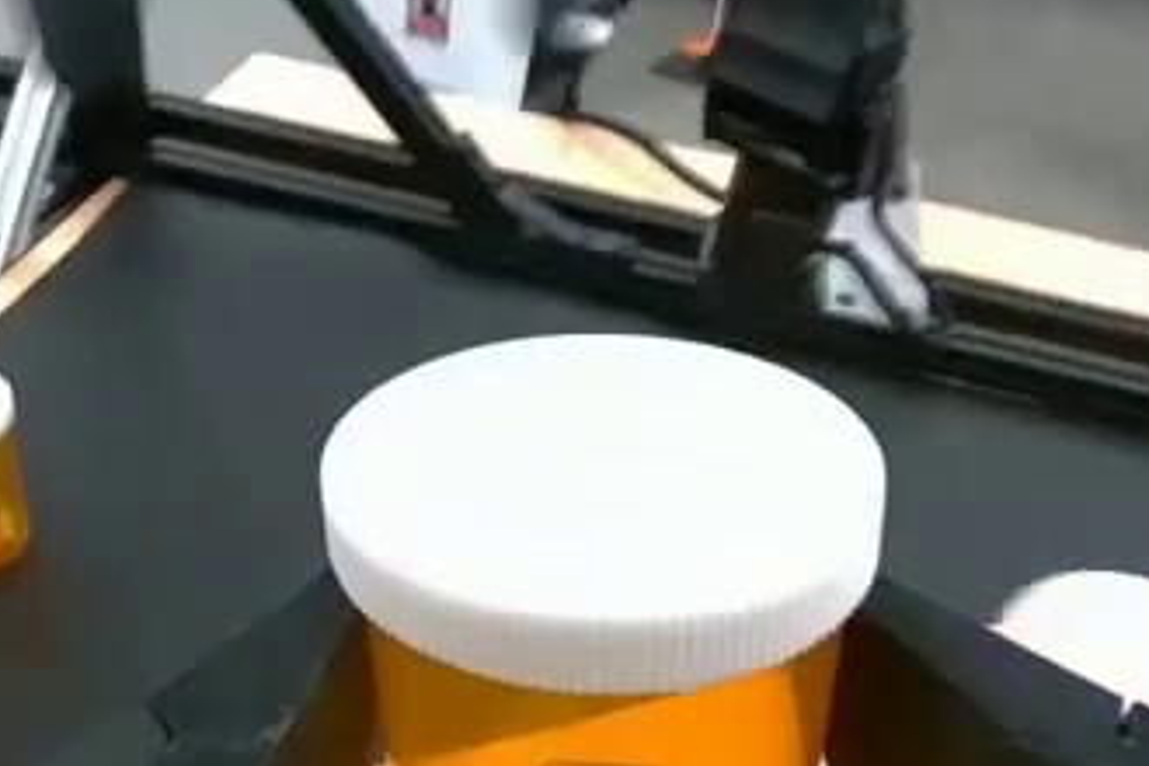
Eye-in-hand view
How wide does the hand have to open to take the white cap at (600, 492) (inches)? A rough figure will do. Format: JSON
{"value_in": 2}

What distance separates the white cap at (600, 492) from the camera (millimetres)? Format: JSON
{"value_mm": 91}

